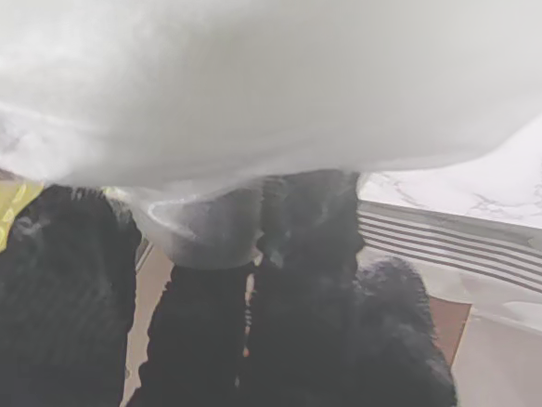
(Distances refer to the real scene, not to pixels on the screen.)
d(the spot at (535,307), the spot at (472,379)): 7 cm
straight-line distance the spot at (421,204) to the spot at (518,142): 13 cm
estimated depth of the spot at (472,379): 42 cm
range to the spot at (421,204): 43 cm
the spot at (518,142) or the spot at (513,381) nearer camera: the spot at (518,142)
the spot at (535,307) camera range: 43 cm
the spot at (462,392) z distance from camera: 42 cm
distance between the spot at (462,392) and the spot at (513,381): 3 cm
